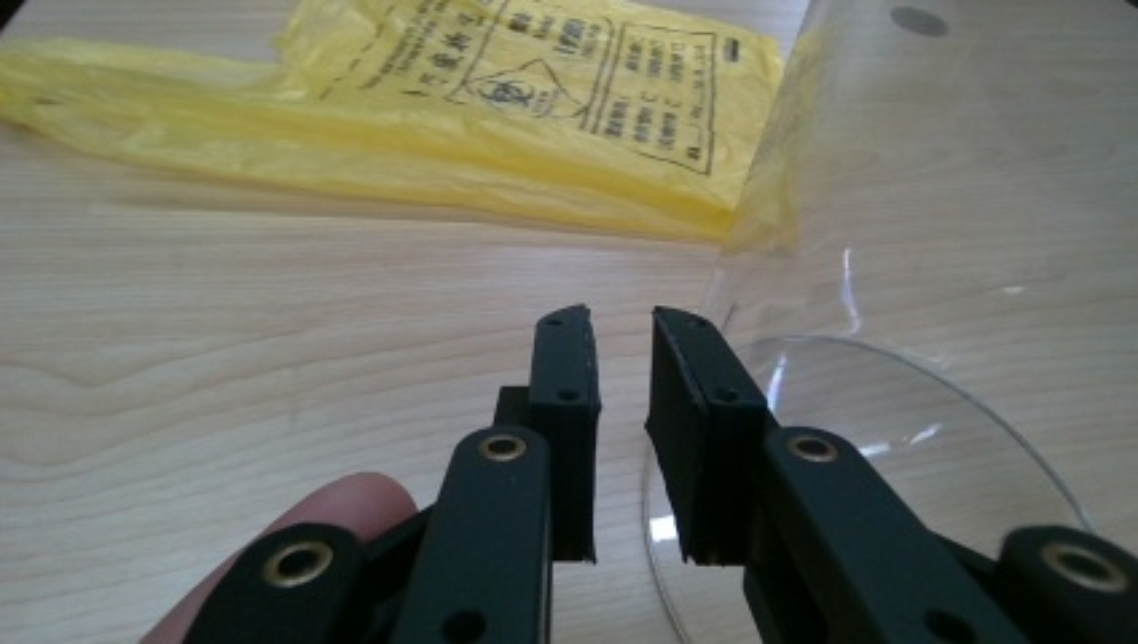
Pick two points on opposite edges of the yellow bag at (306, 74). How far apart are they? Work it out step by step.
Real size: about 32.2 cm
Edge pixels: (50, 40), (758, 135)
Apparent size = sqrt((758 - 50)^2 + (135 - 40)^2) = 714 px
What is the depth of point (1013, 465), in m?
0.20
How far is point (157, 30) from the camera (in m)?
0.29
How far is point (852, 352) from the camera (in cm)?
21.7
